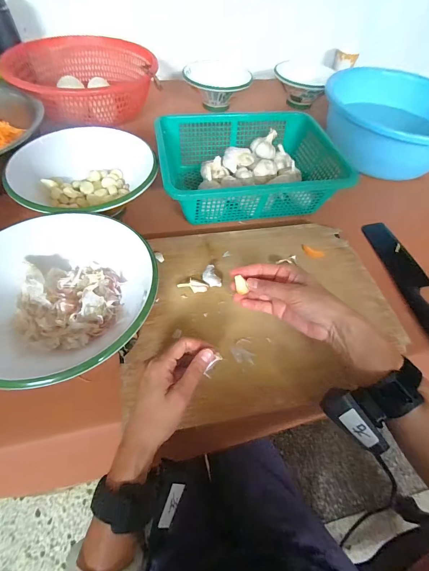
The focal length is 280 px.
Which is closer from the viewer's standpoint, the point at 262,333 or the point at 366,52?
the point at 262,333

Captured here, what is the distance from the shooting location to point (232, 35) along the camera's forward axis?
1.290 metres

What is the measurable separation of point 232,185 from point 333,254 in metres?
0.233

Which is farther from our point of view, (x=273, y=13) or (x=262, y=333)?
(x=273, y=13)

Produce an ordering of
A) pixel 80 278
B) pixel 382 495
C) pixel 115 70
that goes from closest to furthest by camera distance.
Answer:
pixel 80 278 → pixel 115 70 → pixel 382 495

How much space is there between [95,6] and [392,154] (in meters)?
1.322

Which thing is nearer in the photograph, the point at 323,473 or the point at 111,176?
the point at 111,176

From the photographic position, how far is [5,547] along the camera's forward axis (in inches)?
32.84

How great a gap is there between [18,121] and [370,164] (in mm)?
821

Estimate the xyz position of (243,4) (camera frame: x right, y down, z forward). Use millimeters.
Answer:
(122, -1193, 1197)

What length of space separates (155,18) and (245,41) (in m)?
0.407

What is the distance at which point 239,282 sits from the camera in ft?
1.130

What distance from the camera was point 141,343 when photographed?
382mm

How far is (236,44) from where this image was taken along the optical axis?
1.301 metres

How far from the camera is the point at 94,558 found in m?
0.246

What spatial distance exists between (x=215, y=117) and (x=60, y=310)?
476mm

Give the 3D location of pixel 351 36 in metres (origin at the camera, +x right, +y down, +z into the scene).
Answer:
(0.550, -1.000, 1.131)

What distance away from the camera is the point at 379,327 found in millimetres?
407

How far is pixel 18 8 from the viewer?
683 millimetres

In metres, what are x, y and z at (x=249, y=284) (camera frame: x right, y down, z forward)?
(0.043, -0.001, 0.344)

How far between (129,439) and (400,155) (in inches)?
31.40

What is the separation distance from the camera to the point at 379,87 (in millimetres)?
630

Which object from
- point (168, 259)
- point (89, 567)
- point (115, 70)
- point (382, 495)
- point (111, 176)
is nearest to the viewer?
point (89, 567)
